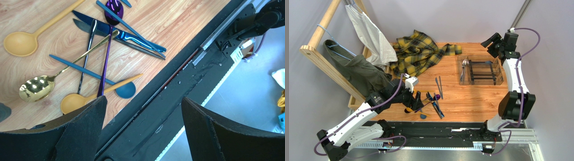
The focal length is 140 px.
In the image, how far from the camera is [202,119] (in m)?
0.094

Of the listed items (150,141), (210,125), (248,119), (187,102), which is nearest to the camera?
(210,125)

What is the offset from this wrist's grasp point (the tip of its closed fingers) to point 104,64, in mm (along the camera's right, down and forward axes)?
(-79, -53, 142)

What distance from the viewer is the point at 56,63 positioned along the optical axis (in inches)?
10.69

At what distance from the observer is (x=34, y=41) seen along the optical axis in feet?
0.822

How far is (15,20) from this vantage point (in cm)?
24.4

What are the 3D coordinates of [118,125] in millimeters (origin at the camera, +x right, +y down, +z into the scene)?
(-61, 100, 337)

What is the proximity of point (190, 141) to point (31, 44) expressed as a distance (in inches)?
11.41

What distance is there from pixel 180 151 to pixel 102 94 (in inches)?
10.53

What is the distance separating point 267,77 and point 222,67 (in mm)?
243

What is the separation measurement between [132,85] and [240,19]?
1.256ft

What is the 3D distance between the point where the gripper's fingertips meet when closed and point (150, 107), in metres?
0.211

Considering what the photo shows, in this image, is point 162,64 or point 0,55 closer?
point 0,55

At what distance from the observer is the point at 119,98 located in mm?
322

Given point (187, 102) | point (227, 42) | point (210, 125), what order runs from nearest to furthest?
point (210, 125) < point (187, 102) < point (227, 42)

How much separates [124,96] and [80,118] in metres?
0.225

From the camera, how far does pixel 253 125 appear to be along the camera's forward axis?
507 mm

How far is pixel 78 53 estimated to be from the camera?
0.935ft

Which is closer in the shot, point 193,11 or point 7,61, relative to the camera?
point 7,61

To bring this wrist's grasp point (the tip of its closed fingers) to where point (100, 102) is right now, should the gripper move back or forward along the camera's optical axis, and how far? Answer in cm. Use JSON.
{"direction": "back", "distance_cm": 2.3}

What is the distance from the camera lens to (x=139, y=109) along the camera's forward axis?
357 mm

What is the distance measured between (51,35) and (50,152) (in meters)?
0.270

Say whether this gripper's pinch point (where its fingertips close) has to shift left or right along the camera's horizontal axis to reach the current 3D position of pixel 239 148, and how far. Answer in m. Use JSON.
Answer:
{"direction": "right", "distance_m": 0.039}

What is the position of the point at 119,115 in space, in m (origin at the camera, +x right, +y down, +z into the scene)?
(-0.057, 0.077, 0.334)

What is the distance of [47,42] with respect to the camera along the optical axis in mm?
264

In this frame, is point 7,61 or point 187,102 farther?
point 7,61

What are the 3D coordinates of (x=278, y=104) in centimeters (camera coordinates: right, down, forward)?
(51.6, 8.5, 55.3)
